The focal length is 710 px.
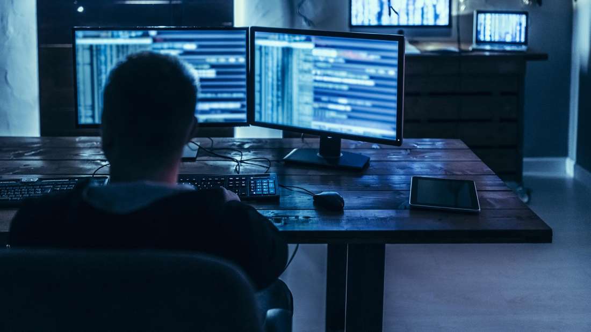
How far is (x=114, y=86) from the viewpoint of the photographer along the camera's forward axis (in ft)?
3.73

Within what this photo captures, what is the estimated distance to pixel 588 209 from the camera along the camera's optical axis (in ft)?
13.0

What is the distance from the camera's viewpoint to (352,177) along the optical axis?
2088 mm

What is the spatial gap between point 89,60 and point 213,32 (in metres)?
0.40

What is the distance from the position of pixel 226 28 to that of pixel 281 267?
115 cm

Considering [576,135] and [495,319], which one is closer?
[495,319]

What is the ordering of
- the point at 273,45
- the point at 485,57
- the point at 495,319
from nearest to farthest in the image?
the point at 273,45
the point at 495,319
the point at 485,57

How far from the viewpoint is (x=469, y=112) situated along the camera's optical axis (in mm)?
4215

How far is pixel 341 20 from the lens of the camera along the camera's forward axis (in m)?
4.59

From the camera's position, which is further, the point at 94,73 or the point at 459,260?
the point at 459,260

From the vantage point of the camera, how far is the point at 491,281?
2.99 meters

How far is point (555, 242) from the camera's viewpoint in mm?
3449

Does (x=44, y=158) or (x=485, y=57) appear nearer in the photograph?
(x=44, y=158)

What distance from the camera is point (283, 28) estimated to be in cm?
219

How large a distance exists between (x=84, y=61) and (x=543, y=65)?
3.38 meters

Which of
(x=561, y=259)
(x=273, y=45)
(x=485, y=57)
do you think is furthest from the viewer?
(x=485, y=57)

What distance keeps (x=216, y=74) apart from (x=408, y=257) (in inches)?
56.5

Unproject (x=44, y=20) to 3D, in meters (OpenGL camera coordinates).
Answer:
(-1.48, 0.86, -4.20)

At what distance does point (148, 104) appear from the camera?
113 cm

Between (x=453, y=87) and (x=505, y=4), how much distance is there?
0.82 m

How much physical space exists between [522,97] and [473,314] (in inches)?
74.4

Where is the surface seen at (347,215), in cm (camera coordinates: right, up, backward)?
(13, -12, -174)

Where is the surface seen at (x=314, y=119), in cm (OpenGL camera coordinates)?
(6, 15, -224)
